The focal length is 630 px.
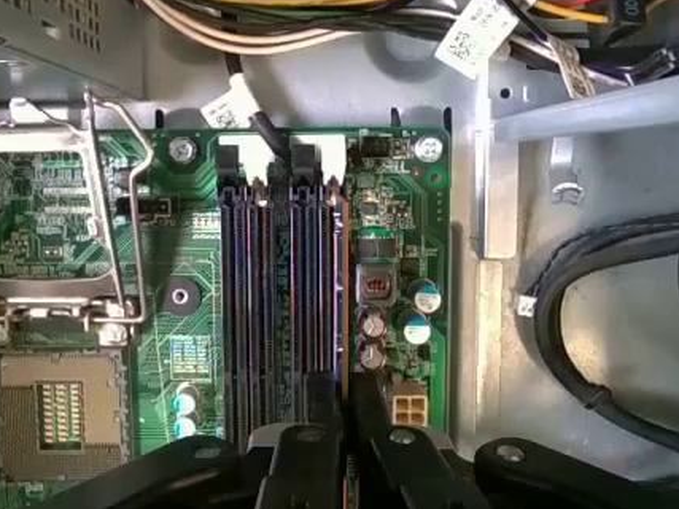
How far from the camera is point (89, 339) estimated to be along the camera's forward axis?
0.605ft

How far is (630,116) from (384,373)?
0.106m

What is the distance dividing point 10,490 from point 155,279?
81 mm

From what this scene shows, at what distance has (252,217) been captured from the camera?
173 mm

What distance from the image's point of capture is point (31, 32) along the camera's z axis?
10.8cm

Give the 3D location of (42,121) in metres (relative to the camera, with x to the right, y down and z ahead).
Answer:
(-0.075, -0.033, 0.152)

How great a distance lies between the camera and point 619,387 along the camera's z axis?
0.710 ft

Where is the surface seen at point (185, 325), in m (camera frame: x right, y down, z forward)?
(-0.046, 0.021, 0.187)

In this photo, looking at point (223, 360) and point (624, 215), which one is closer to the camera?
point (223, 360)

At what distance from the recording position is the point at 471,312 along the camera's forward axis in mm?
204

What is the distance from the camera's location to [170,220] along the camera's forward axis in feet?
0.595

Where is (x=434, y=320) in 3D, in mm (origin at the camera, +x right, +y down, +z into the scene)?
(28, 19, 191)

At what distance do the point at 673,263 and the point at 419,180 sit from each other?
9.2 cm

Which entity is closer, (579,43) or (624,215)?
(579,43)

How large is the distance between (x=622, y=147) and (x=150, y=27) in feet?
0.494

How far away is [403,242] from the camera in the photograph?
18.7 cm

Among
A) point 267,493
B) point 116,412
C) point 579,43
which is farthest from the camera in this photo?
point 116,412

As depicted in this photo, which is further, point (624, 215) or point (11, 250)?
point (624, 215)

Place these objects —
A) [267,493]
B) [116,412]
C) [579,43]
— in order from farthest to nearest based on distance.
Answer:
[116,412] > [579,43] > [267,493]

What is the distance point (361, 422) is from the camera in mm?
138

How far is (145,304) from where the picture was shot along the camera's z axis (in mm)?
179

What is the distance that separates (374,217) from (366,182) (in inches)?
0.41
